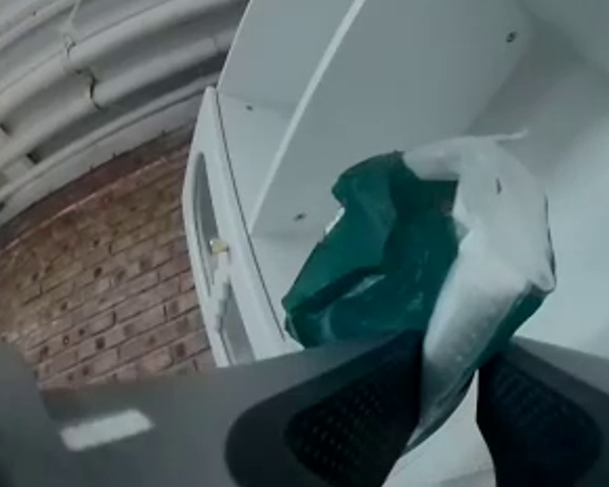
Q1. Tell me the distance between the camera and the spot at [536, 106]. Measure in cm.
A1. 27.2 cm

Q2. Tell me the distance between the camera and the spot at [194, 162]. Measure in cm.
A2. 63.9 cm

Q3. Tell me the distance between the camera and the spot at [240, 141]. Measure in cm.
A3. 51.2 cm

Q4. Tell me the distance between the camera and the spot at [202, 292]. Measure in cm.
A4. 62.2 cm

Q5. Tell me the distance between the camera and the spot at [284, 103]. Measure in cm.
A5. 60.0 cm

